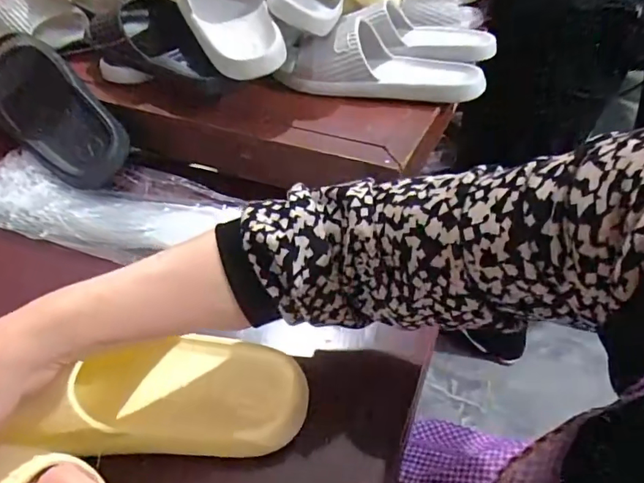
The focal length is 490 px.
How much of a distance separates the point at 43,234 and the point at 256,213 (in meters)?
0.32

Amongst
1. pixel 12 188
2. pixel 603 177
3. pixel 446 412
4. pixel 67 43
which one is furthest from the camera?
pixel 446 412

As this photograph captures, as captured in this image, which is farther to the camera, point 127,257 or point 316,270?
point 127,257

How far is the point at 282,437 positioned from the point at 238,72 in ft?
1.21

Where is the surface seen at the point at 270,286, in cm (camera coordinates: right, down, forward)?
(-3.3, 2.9, 32.0)

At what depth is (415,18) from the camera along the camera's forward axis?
29.81 inches

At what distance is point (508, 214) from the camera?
257 millimetres

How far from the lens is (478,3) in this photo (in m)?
0.84

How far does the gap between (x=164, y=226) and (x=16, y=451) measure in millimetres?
246

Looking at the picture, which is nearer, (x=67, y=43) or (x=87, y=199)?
(x=87, y=199)

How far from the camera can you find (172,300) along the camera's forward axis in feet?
1.04

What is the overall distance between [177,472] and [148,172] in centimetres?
34.6

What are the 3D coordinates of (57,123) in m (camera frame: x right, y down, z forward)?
(-0.309, -0.138, 0.576)

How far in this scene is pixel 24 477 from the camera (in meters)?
0.29

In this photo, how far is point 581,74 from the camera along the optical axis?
2.634ft

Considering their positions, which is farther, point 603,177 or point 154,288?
point 154,288

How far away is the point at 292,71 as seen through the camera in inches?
23.95

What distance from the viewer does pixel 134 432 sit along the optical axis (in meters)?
0.35

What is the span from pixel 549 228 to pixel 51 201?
20.25 inches

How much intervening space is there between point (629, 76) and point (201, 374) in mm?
857

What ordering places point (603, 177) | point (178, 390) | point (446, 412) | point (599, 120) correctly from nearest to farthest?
point (603, 177) → point (178, 390) → point (599, 120) → point (446, 412)

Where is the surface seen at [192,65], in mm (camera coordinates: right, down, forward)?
(-160, -219, 601)

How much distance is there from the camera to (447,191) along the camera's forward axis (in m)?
0.29
